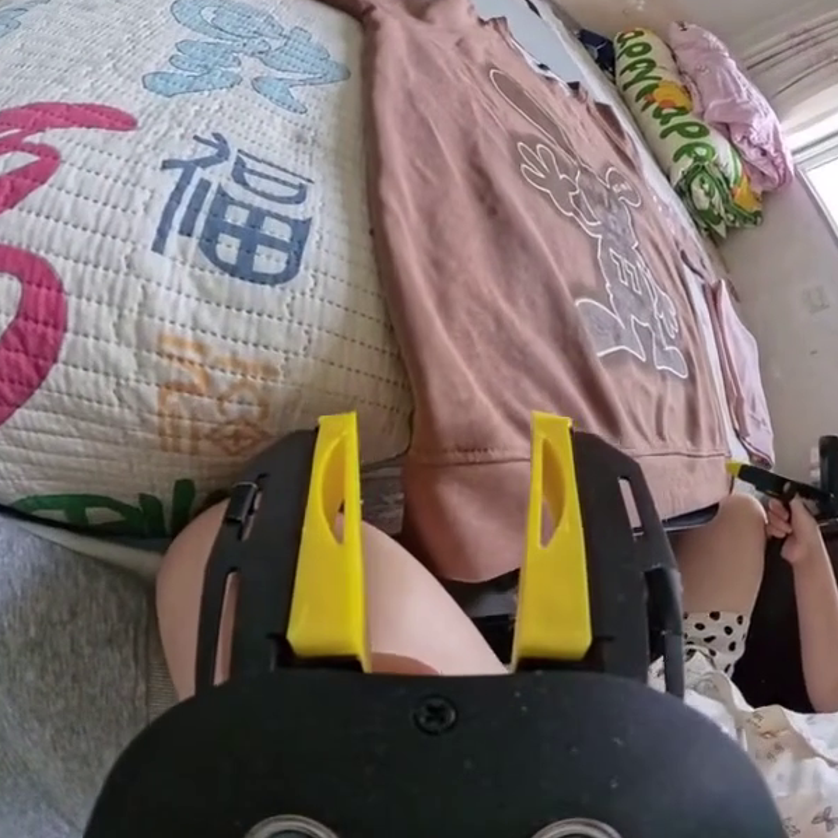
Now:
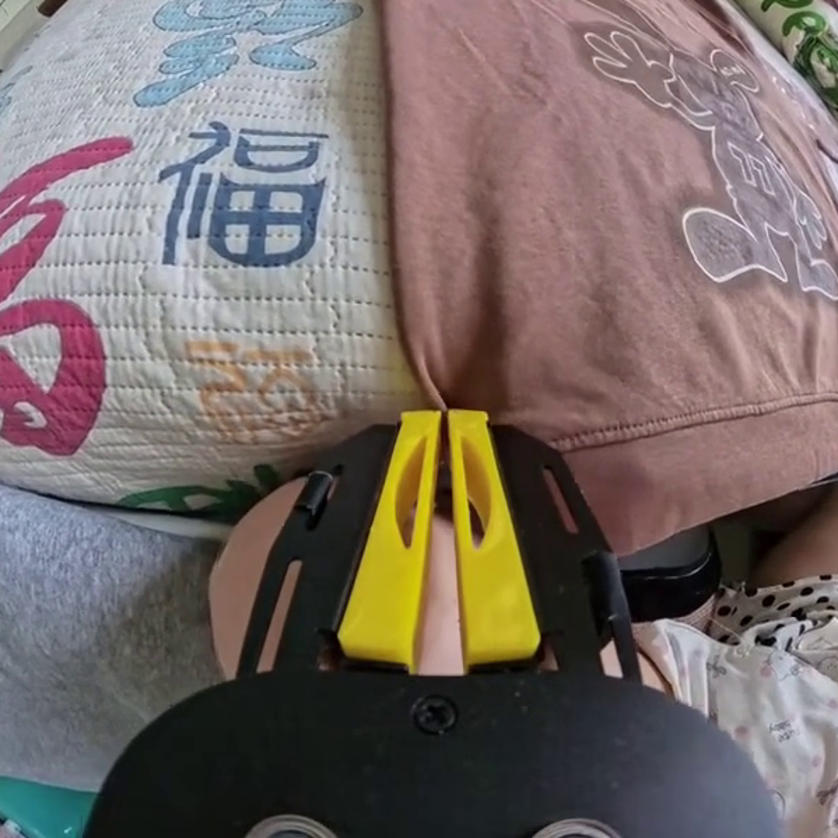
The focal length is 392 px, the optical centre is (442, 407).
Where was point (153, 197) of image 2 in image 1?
[153, 183]
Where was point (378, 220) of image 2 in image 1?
[352, 266]
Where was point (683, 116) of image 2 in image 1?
[580, 224]
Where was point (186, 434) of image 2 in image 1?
[124, 433]
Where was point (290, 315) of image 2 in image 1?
[266, 331]
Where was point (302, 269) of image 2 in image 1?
[285, 292]
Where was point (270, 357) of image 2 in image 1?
[240, 366]
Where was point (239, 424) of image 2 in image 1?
[185, 430]
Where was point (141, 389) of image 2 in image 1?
[96, 373]
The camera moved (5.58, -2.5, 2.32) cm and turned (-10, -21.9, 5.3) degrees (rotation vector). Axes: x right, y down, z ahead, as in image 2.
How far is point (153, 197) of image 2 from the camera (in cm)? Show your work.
Same point in image 1: (153, 183)
Lens distortion: too large to triangulate
Depth by eye ≈ 16.4 cm
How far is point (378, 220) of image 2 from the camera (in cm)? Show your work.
Same point in image 1: (352, 266)
Lens distortion: too large to triangulate
Depth by eye ≈ 19.7 cm
